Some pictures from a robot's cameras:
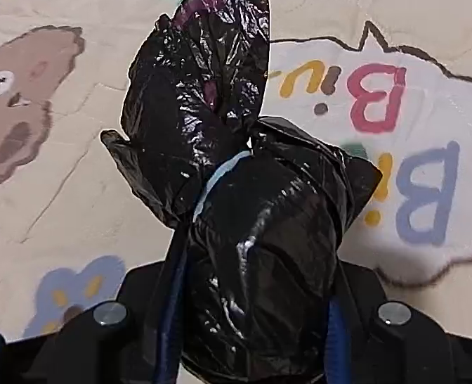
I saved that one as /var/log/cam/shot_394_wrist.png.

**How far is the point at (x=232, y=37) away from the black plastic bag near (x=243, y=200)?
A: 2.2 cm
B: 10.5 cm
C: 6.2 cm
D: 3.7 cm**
C

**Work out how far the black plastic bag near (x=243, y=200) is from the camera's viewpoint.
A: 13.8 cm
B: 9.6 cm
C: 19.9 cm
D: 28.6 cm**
B

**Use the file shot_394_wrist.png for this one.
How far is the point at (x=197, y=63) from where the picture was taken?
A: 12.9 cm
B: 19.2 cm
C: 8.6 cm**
A

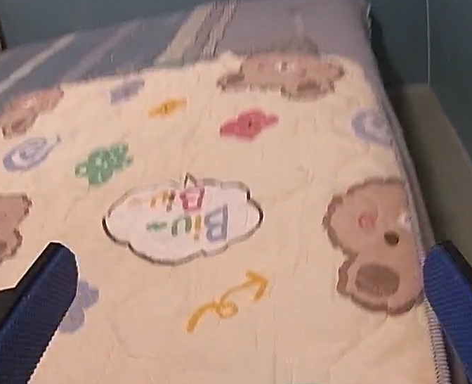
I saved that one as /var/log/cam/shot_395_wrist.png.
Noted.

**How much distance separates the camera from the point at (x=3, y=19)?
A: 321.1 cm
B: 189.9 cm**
B

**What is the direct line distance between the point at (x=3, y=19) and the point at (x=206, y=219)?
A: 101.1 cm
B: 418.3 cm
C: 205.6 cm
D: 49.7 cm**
C

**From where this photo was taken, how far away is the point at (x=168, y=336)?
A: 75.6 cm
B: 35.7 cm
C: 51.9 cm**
B

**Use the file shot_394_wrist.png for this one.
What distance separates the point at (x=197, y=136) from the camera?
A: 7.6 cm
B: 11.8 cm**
B

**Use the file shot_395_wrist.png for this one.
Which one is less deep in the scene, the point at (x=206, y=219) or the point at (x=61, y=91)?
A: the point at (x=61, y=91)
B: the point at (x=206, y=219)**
B

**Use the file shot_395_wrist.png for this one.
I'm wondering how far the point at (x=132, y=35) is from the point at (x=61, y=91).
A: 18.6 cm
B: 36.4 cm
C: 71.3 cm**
C

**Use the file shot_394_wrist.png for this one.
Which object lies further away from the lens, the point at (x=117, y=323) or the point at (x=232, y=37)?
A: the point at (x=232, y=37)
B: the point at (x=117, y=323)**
A

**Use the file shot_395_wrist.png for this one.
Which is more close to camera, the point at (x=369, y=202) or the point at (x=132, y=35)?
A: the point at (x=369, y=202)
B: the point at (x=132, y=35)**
A

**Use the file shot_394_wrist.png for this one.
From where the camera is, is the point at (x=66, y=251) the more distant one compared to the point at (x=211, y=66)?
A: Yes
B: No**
A

